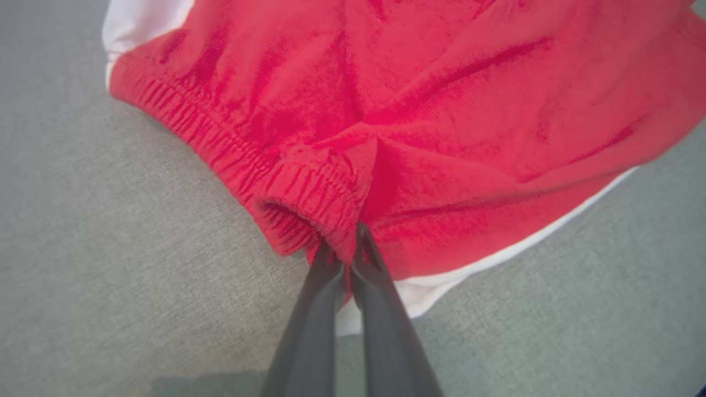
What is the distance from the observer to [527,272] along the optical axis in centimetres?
12.3

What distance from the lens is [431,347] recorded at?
0.113 m

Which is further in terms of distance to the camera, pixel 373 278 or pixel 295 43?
pixel 295 43

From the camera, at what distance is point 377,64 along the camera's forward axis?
12.9 cm

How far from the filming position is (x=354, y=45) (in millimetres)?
129

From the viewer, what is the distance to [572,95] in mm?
133

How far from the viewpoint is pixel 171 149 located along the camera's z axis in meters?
0.130

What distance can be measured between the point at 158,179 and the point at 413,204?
4.60 inches

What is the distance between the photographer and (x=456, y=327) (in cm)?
11.5

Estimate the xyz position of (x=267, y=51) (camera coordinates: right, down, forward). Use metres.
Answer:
(-0.037, -0.062, 0.118)

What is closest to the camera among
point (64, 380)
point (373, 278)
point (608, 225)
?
point (373, 278)

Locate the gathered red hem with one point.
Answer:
(331, 220)

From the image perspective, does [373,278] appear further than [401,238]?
No

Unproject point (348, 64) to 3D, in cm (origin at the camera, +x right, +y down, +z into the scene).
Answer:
(-0.1, -6.0, 12.7)

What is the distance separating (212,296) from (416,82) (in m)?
0.128

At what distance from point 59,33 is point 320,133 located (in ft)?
0.633

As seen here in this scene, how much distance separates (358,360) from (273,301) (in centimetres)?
4.2

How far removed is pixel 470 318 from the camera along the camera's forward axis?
0.117 metres
